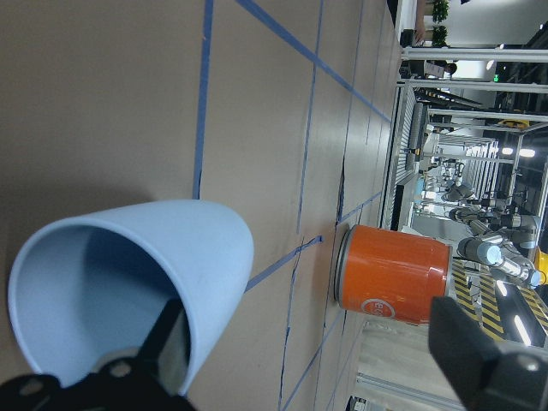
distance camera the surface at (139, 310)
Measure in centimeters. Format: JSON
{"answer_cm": 20.5}
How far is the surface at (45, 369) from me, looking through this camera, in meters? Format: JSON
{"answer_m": 0.166}
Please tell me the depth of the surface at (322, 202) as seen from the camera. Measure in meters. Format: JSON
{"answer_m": 0.607}
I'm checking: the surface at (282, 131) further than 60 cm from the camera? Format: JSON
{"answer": false}
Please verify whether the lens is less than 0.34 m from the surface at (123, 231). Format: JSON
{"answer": true}
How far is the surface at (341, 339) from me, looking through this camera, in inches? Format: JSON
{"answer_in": 37.8}
